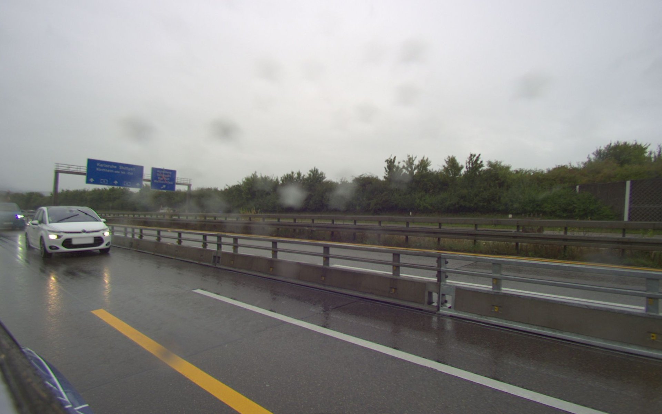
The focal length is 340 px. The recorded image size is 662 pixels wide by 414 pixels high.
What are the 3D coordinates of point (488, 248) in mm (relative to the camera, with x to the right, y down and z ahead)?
(5522, 1397, 11663)

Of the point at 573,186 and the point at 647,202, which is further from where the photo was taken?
the point at 573,186

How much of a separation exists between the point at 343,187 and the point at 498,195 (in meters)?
20.9

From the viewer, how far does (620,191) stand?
2729 cm

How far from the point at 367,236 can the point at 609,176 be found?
25765 mm

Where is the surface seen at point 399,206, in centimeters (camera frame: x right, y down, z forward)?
(893, 9, 4182)

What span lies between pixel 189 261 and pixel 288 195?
46953 millimetres

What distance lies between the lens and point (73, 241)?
11475 millimetres

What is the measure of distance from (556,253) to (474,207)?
87.9 feet

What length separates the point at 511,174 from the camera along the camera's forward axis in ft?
116

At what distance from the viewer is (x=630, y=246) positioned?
9099mm

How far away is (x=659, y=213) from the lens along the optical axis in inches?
1001

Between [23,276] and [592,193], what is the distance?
36.7 meters

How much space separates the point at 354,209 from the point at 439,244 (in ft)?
111

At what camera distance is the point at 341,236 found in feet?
52.0

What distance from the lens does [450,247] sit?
12.4 metres

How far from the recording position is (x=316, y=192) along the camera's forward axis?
52.1 m

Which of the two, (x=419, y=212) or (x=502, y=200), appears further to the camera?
(x=419, y=212)

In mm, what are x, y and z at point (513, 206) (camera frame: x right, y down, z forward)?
(18454, 26, 33752)

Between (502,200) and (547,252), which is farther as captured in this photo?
(502,200)

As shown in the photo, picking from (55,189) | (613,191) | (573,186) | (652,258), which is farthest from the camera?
(55,189)

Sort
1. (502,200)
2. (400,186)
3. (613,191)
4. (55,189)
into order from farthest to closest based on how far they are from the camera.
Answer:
(55,189), (400,186), (502,200), (613,191)

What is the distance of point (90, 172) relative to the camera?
194ft
